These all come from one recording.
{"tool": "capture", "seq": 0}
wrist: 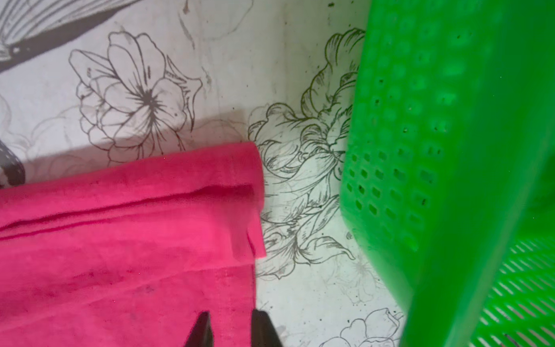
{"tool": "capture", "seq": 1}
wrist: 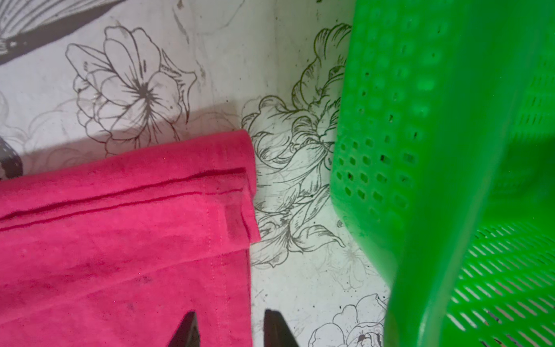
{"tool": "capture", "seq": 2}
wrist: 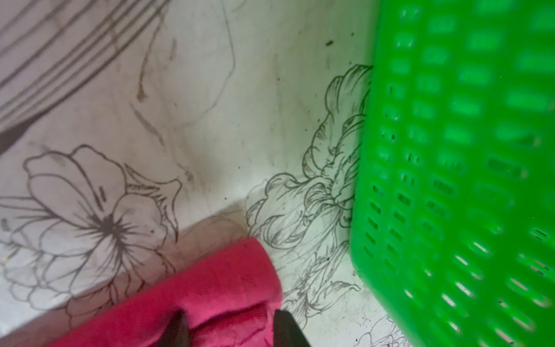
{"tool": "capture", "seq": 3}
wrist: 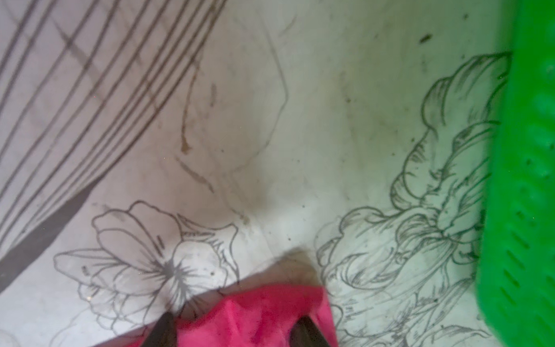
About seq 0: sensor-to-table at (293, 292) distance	7.1 inches
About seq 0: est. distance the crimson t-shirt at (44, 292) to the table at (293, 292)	5.5 inches
